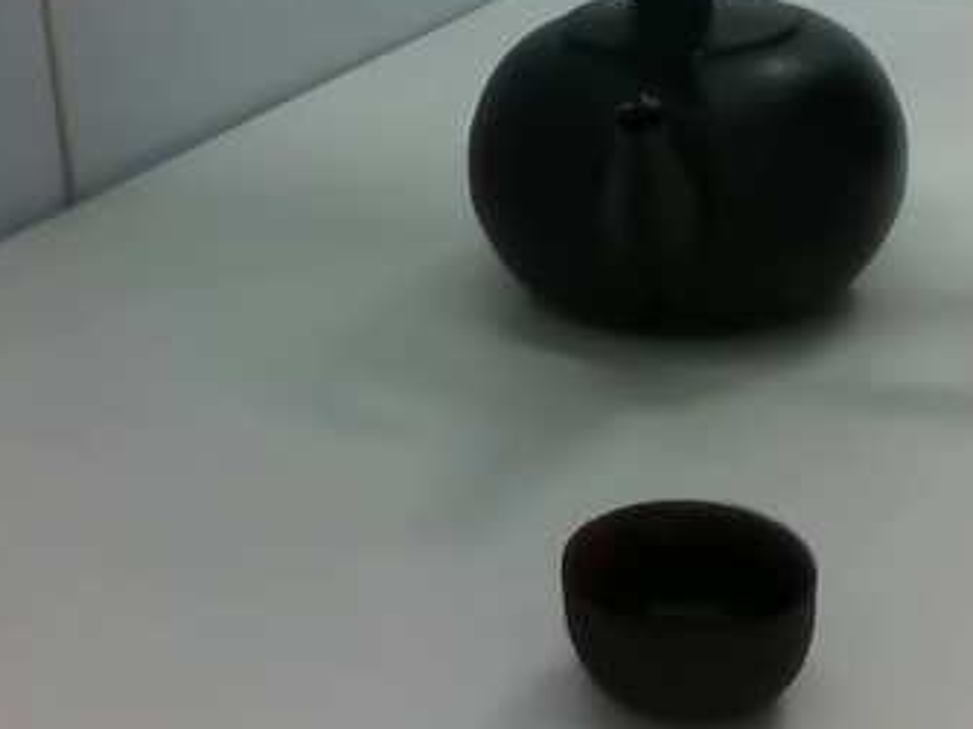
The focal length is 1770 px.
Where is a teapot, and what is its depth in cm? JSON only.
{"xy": [688, 167], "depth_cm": 48.3}
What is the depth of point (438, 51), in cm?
88.4
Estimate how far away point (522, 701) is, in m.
0.372
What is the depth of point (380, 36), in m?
0.875
